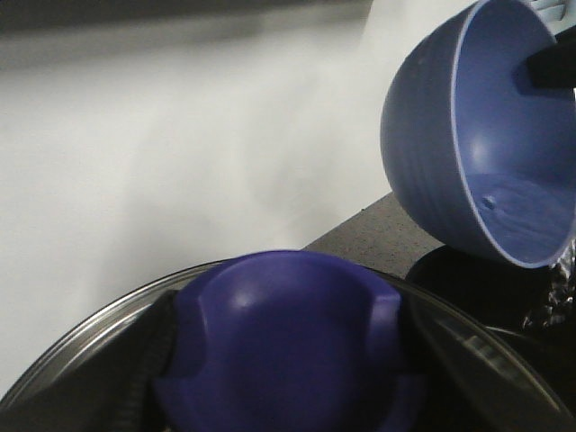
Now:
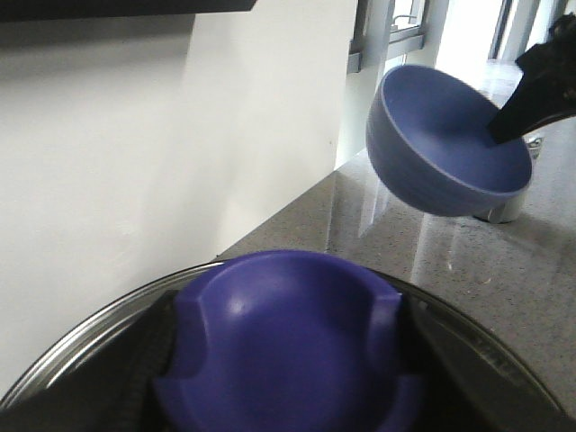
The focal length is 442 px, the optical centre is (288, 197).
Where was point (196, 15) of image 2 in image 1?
out of view
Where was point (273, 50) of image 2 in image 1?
[438, 16]
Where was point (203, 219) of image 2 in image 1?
[357, 173]
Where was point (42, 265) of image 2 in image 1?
[246, 194]
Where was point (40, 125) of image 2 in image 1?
[262, 77]
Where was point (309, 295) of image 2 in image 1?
moved
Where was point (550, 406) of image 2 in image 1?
on the gripper
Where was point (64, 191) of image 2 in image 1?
[268, 134]
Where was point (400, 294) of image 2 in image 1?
on the gripper
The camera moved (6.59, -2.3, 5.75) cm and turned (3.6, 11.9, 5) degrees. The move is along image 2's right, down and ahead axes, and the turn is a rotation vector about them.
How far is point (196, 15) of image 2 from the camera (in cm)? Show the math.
Match in image 1: out of view, so can't triangulate
Estimated depth ≈ 41.4 cm
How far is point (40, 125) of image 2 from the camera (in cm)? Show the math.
Match in image 1: (262, 77)
Lens distortion: small
With the camera's turn undone = (262, 77) rotated by (-3.6, -11.9, -5) degrees = (159, 109)
Disparity in x = 159 - 40 = 119 px
Pixels from centre = 159 - 288 = -129 px
Depth = (focal length × move right - pixels from centre × move ahead) / disparity = (442 × 6.59 - (-129) × 5.75) / 119 = (2912.78 - (-741.75)) / 119 = 3654.53 / 119 = 30.7 cm
